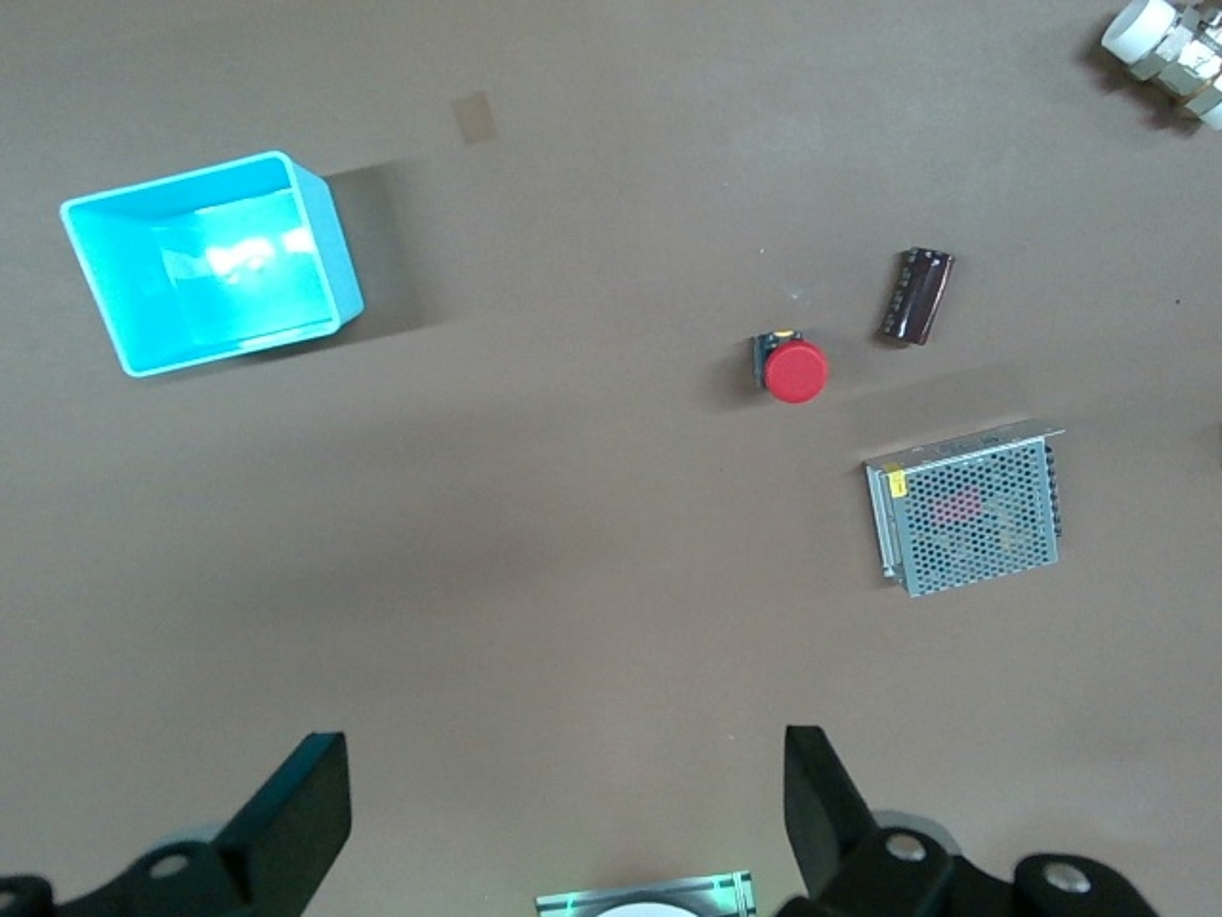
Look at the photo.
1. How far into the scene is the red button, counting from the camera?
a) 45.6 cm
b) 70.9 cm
a)
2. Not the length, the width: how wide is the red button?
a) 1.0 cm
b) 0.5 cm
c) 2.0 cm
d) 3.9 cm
d)
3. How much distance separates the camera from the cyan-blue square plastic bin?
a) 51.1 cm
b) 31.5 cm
a)
